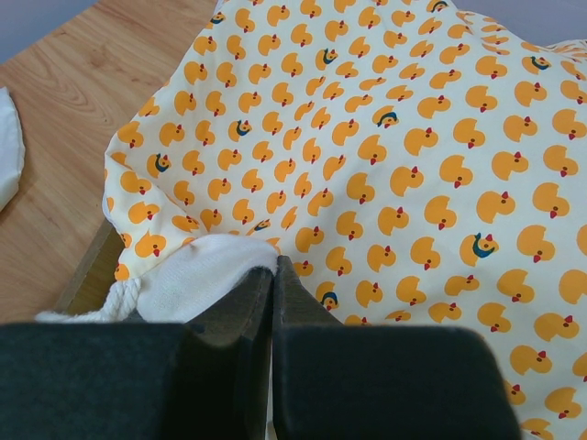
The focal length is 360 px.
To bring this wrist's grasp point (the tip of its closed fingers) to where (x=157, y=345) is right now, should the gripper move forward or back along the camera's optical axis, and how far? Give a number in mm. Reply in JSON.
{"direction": "back", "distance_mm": 117}

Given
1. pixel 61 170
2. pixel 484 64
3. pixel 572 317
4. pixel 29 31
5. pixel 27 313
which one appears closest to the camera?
pixel 572 317

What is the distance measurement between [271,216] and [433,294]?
0.105m

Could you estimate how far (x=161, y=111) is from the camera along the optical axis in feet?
0.764

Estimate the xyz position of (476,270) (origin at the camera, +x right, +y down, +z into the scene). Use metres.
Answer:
(0.089, 0.026, 0.170)

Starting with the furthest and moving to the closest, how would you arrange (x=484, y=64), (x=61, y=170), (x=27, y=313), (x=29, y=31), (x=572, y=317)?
(x=29, y=31)
(x=61, y=170)
(x=27, y=313)
(x=484, y=64)
(x=572, y=317)

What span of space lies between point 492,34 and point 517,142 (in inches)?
3.86

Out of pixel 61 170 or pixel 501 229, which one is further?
pixel 61 170

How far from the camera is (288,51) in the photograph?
25.5 centimetres

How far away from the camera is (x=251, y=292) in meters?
0.100

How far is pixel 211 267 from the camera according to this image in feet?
0.498

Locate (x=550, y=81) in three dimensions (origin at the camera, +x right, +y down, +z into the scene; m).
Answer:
(0.137, -0.072, 0.186)

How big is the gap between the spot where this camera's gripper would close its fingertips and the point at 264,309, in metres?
0.061

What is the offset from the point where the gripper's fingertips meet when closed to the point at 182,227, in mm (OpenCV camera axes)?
(-46, -14, 25)

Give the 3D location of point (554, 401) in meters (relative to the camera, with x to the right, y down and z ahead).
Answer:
(0.124, 0.087, 0.166)

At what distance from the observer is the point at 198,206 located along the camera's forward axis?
0.238 m

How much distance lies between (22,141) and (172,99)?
0.981ft

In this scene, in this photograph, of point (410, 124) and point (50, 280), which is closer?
point (410, 124)

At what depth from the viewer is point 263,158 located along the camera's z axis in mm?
245

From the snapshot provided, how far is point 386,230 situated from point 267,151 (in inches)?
4.00

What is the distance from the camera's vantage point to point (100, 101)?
446mm

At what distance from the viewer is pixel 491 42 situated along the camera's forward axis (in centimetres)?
21.6

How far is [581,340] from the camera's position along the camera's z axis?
158mm

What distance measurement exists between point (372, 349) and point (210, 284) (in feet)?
0.415

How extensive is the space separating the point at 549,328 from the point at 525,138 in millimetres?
91

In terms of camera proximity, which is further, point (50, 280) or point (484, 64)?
point (50, 280)

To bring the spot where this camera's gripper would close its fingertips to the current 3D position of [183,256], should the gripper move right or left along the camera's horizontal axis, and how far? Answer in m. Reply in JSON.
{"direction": "left", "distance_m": 0.041}
